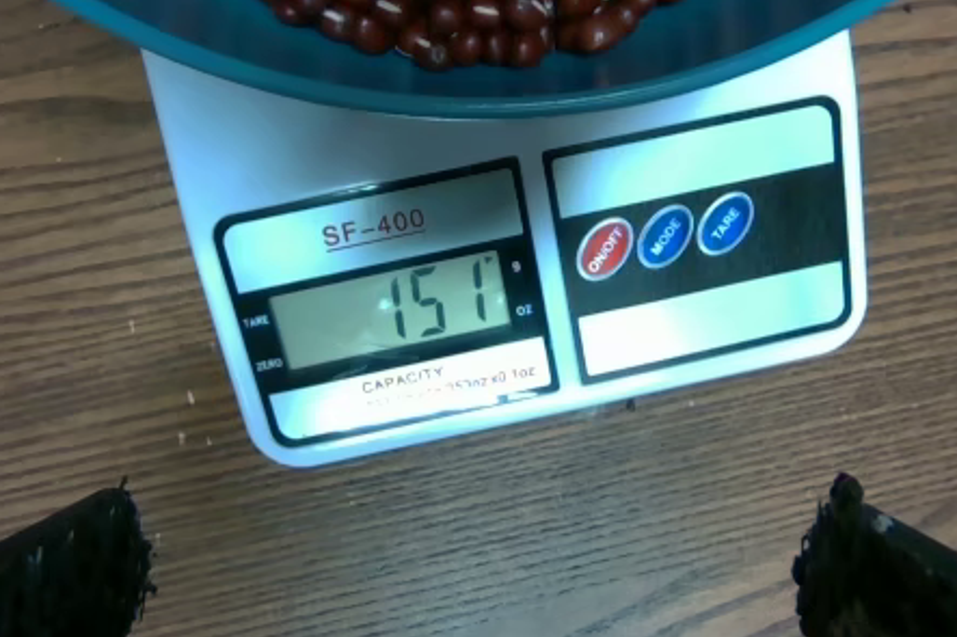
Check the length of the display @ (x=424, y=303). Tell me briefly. 5.2 centimetres.
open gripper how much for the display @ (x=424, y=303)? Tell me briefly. About 1.8 centimetres.
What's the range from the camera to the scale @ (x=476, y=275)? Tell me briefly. Around 16.0 centimetres.
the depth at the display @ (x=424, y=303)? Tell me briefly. Approximately 16.0 centimetres.
